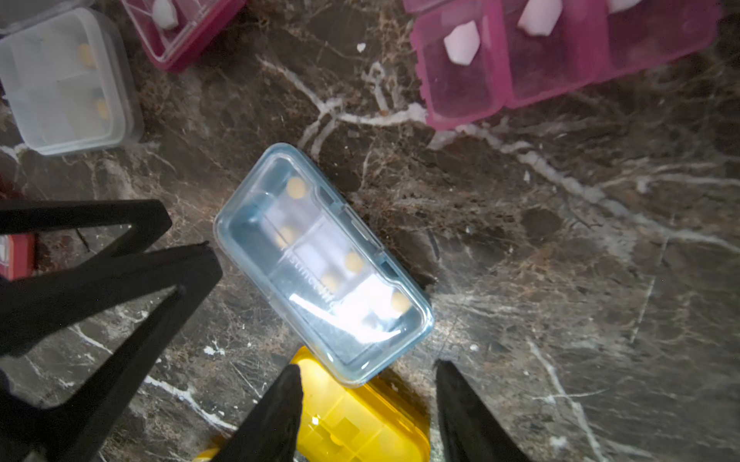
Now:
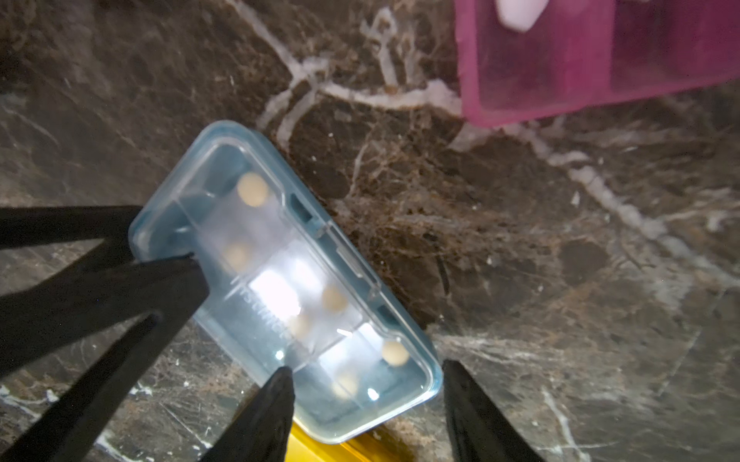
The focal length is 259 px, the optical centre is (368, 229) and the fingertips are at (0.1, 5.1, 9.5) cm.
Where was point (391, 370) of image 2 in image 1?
[398, 316]
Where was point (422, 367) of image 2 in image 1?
[418, 310]
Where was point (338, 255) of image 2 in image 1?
[352, 225]
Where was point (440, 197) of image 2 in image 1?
[425, 184]
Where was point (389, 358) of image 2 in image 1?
[395, 307]
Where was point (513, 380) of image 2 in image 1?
[501, 331]
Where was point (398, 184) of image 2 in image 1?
[394, 177]
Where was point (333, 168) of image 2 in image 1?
[349, 170]
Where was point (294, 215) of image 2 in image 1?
[322, 200]
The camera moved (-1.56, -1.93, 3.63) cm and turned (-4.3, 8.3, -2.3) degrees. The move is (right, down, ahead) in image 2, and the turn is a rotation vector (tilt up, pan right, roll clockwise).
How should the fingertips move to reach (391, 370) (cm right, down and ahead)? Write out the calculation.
Match in image 1: (398, 316)
Lens distortion: small
With the camera's turn undone = (398, 316) rotated by (4.3, -8.3, 2.3) degrees = (357, 295)
Shift in y = 295 - 370 = -75 px
Pixels from centre = 295 - 229 = 66 px
Depth = (focal length * move down - pixels from centre * move ahead) / shift = (259 * (-1.93) - 66 * 3.63) / (-75) = (-499.87 - 239.58) / (-75) = -739.45 / (-75) = 9.9 cm
Right of the camera ≈ 0.9 cm
Down from the camera ≈ 5.0 cm
From the fingertips = (right, down, depth) - fingertips = (0.9, 5.0, 9.9) - (0.1, 5.1, 9.5) = (0.8, -0.1, 0.4) cm
Between the fingers? yes
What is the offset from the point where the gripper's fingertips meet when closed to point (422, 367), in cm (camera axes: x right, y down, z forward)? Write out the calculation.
Match in image 1: (418, 310)
Lens distortion: small
With the camera's turn undone = (418, 310) rotated by (4.3, -8.3, 2.3) degrees = (376, 289)
Shift in y = 289 - 367 = -78 px
Pixels from centre = 289 - 229 = 60 px
Depth = (focal length * move down - pixels from centre * move ahead) / shift = (259 * (-1.93) - 60 * 3.63) / (-78) = (-499.87 - 217.8) / (-78) = -717.67 / (-78) = 9.2 cm
Right of the camera ≈ 1.9 cm
Down from the camera ≈ 4.6 cm
From the fingertips = (right, down, depth) - fingertips = (1.9, 4.6, 9.2) - (0.1, 5.1, 9.5) = (1.8, -0.5, -0.3) cm
Between the fingers? yes
